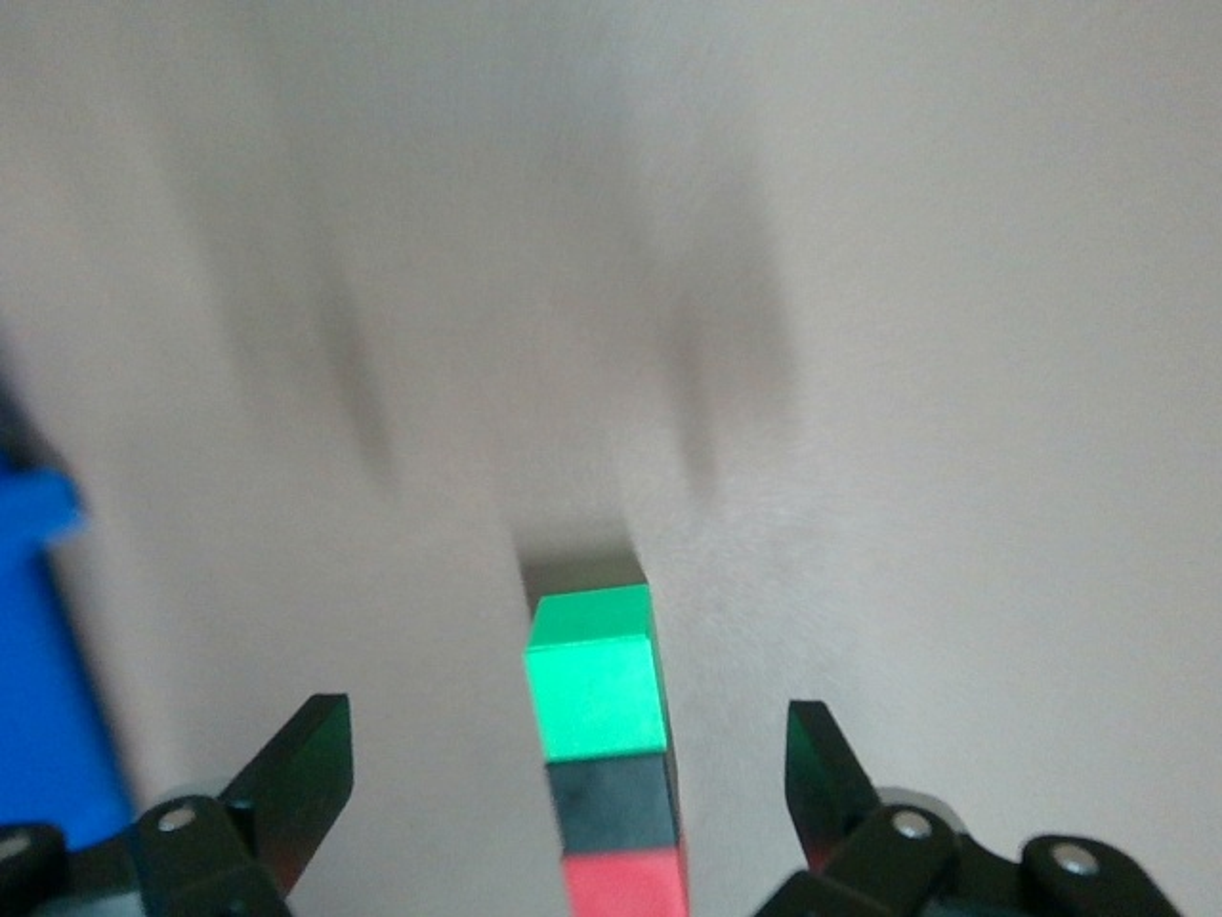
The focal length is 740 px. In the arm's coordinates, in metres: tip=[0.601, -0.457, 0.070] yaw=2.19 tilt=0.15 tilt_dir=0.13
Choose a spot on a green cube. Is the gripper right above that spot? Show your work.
Green cube: at (596, 698)
Where the gripper would land: (573, 732)
Error right in the picture ~ 0.006 m
Error up in the picture ~ 0.008 m
Picture right, in the arm's axes = (cos(yaw), sin(yaw)) = (cos(2.19), sin(2.19)) = (-0.580, 0.814)
Picture up, in the arm's axes = (-sin(yaw), cos(yaw)) = (-0.814, -0.580)
Move = error right * picture right + error up * picture up = 0.006 * (-0.580, 0.814) + 0.008 * (-0.814, -0.580) = (-0.010, 0.000) m
New position = tip + move = (0.601, -0.457) + (-0.010, 0.000) = (0.591, -0.457) m
Length of the move = sqrt((-0.010)**2 + 0.000**2) = 0.010 m
Lined up (within 0.02 m)? 0.010 < 0.02, so yes
